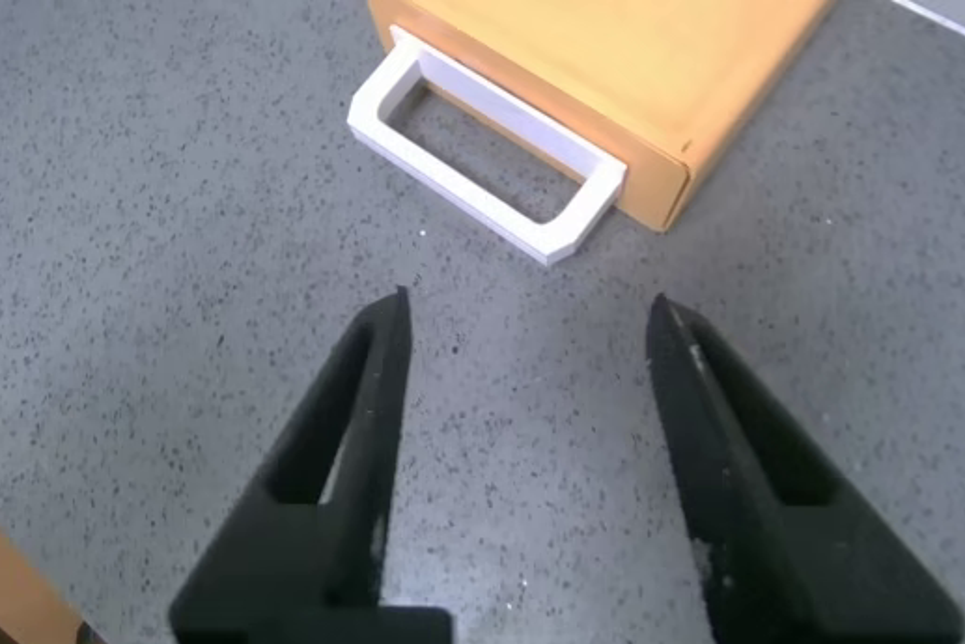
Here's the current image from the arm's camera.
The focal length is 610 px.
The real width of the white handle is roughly 6.0cm.
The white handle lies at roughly 33.0cm from the camera.
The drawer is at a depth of 27.6cm.
